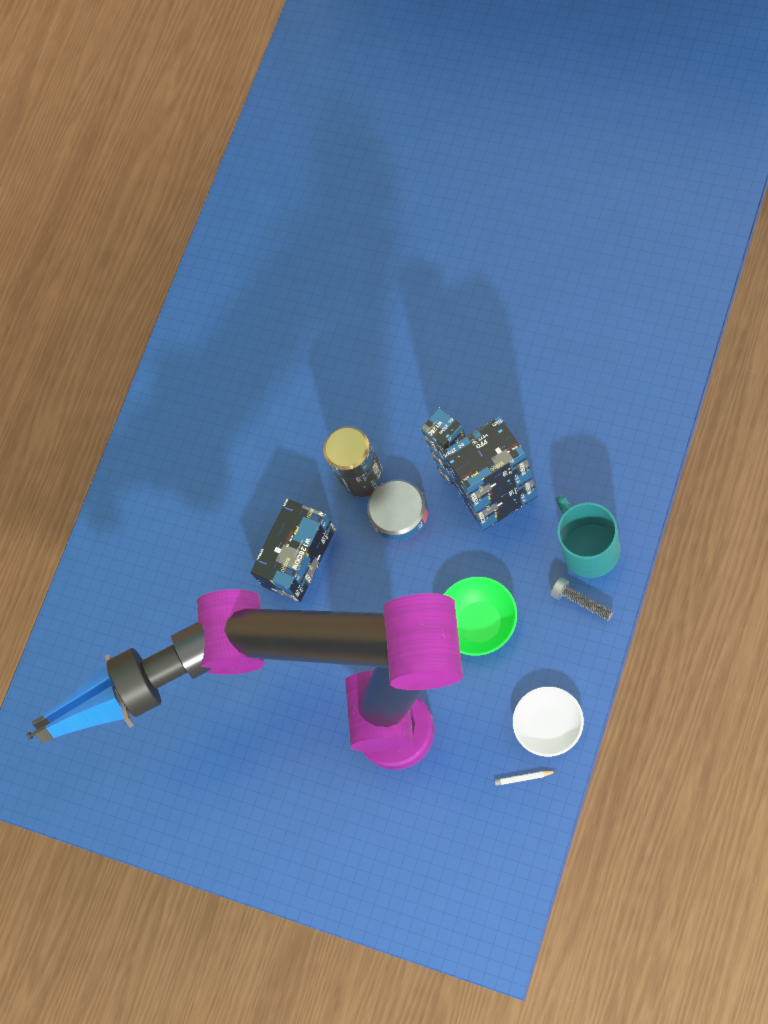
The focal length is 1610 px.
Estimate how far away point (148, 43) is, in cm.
360.7
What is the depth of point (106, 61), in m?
3.612
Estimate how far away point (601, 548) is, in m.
2.279
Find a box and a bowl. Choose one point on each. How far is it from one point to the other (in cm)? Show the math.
Box: at (293, 550), depth ≈ 229.1 cm
Bowl: at (548, 721), depth ≈ 221.2 cm
Offset in the image plane ≈ 42.5 cm
Depth offset = 229.1 - 221.2 = 7.9 cm
Straight-line distance = √(offset in the image plane² + depth offset²) = √(42.5² + 7.9²) = 43.2 cm
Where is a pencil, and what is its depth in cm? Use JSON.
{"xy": [522, 777], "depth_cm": 218.9}
